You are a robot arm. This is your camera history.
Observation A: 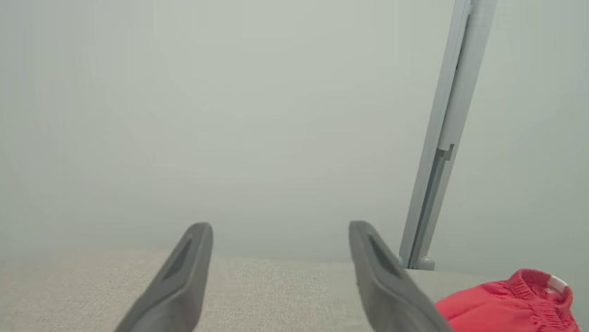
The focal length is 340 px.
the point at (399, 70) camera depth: 71.2 centimetres
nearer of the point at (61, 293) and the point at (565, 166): the point at (61, 293)
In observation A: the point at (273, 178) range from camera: 73.5 centimetres
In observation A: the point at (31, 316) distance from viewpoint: 30.6 centimetres
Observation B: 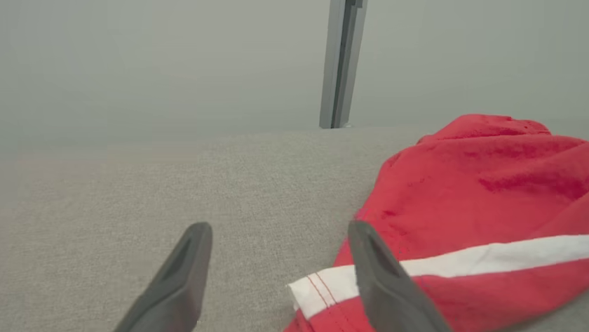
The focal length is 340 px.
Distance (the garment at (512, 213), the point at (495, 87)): 69.1 centimetres
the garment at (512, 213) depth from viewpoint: 23.5 centimetres
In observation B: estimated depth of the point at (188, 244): 8.7 centimetres
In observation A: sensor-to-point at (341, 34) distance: 69.7 centimetres
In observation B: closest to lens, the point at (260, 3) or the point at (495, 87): the point at (260, 3)
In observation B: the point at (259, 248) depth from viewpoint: 22.4 centimetres
